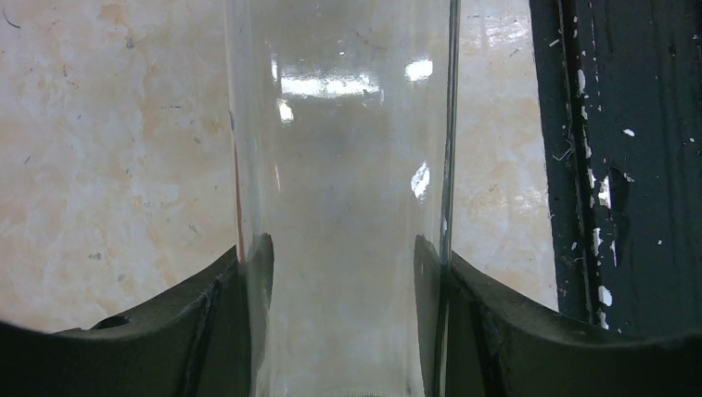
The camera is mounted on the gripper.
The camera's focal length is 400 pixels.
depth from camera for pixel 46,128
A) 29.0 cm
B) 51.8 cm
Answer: A
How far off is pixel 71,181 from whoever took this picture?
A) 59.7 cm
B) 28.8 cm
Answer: B
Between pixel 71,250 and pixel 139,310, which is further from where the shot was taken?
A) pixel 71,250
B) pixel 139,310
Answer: A
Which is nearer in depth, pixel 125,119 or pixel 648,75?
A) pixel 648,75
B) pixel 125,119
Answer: A
